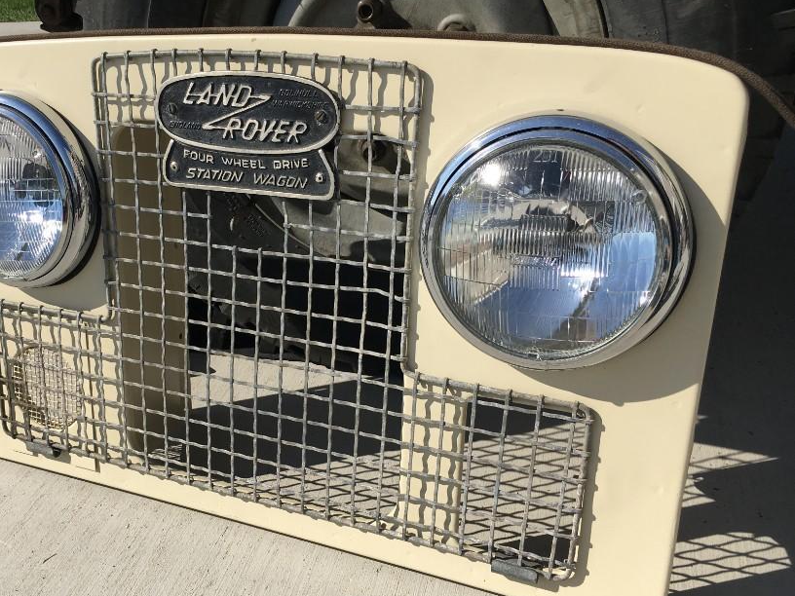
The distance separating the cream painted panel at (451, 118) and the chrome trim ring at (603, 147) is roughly 0.13 m.
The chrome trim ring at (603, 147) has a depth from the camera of 1.06 m.
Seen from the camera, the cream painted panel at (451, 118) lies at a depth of 1.13 m.
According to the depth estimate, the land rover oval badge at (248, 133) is 1.18 m from the camera.
